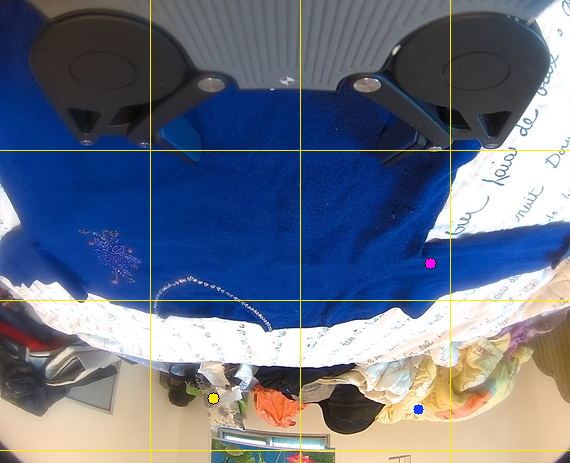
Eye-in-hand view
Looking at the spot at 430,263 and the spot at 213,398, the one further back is the spot at 213,398.
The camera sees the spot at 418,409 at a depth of 72.3 centimetres.
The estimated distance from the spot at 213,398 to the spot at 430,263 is 251.8 centimetres.
